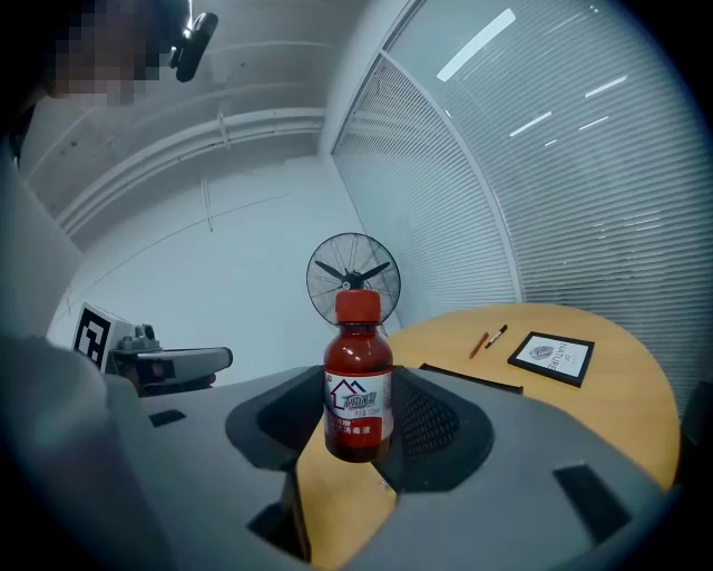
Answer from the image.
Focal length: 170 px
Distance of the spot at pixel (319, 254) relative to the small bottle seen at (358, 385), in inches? They're about 50.1 in apart.
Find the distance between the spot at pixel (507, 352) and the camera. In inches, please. I'd say 14.7 in.
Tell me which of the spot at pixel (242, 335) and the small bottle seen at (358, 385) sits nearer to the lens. It's the small bottle seen at (358, 385).
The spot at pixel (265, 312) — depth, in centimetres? 138.9 cm from the camera.
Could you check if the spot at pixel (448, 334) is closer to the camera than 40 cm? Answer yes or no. No.
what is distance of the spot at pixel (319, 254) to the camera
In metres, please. That's 1.296 m.
